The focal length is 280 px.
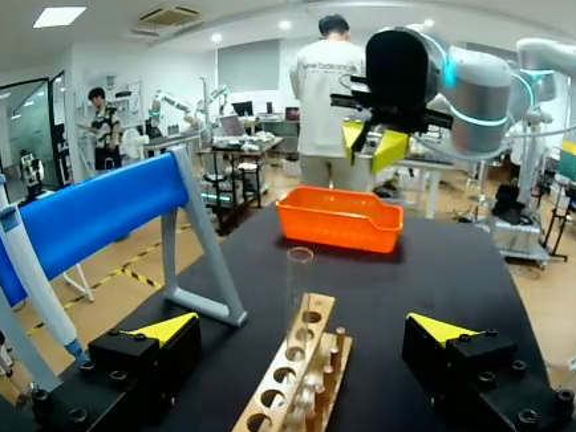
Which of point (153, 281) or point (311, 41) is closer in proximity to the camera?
point (153, 281)

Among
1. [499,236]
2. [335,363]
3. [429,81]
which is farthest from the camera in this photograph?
[499,236]

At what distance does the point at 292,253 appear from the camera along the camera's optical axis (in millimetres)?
224

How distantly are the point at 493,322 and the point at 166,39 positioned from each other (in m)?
5.548

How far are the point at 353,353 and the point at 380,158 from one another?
284 millimetres

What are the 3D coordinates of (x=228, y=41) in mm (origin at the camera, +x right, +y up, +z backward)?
(-1285, 3682, -5051)

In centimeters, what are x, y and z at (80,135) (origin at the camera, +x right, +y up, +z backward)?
(-336.4, 128.0, -350.4)

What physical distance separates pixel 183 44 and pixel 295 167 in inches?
144.55

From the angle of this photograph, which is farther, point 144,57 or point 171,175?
point 144,57

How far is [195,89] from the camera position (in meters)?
5.522

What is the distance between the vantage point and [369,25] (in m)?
3.914

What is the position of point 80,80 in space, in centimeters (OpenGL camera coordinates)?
(-332.4, 213.8, -317.4)

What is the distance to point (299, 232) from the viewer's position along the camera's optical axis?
0.669m

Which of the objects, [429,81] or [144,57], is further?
[144,57]

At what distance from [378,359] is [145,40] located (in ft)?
18.650

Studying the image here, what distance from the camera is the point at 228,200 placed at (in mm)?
2724

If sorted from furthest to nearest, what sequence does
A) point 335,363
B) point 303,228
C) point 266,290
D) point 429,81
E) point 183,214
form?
point 183,214 > point 303,228 > point 266,290 > point 335,363 > point 429,81

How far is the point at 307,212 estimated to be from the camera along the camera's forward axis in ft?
2.064

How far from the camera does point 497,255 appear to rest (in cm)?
56.0

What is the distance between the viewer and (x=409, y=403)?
0.882ft

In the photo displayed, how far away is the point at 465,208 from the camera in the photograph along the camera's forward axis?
287.1 cm

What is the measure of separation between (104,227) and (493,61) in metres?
0.530

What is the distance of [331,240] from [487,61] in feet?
1.620
